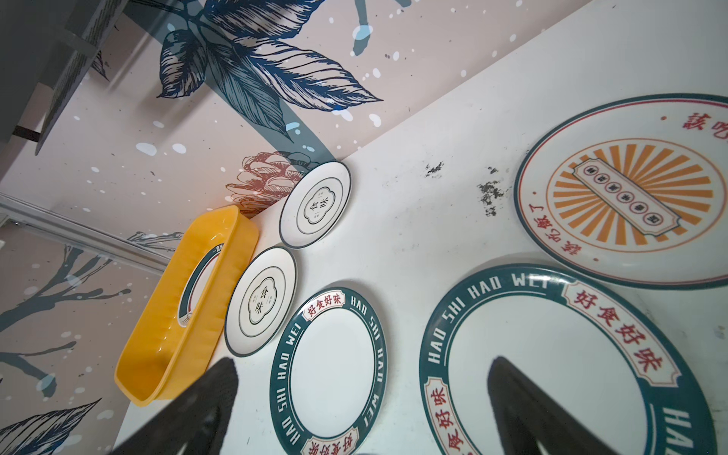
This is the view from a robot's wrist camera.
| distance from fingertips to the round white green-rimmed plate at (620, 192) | 11.1 inches. |
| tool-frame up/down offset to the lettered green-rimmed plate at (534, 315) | Down 3.2 inches. |
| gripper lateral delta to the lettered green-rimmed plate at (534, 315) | Right 6.1 inches. |
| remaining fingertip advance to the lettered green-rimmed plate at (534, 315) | 4.1 inches. |
